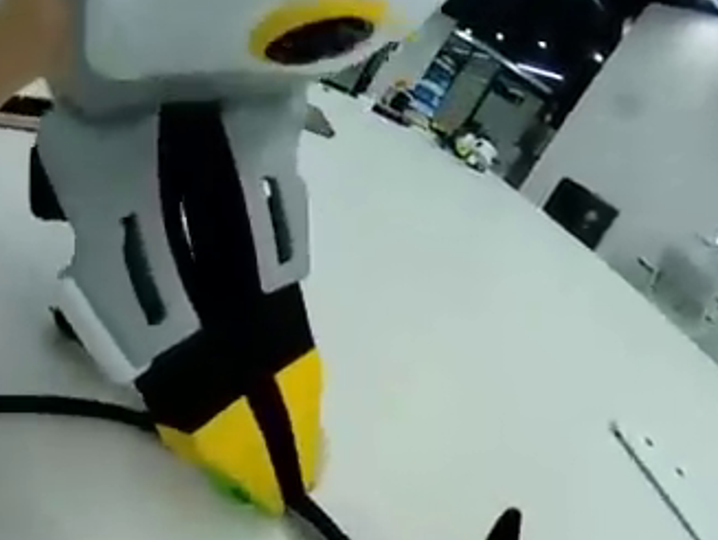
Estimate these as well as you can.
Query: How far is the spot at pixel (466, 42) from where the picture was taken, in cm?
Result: 562.9 centimetres.
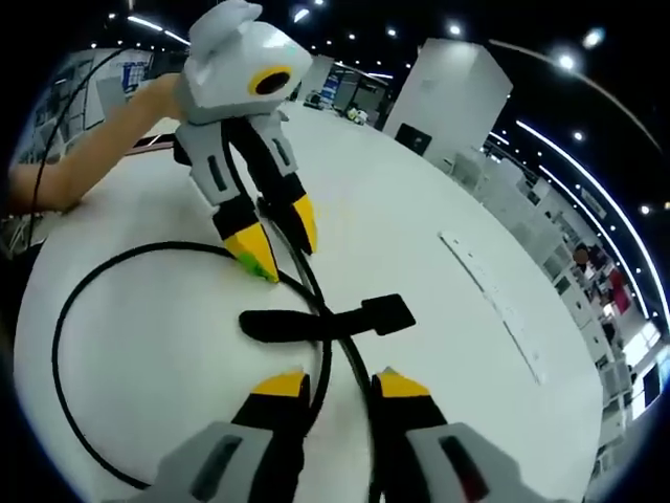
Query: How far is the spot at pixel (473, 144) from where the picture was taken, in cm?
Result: 228.3 centimetres.
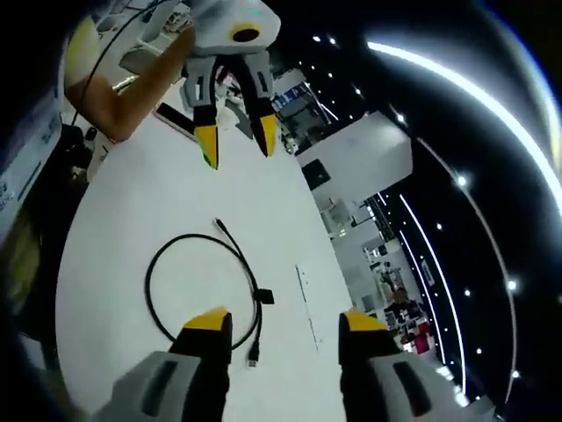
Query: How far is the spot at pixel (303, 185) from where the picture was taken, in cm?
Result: 132.6 centimetres.
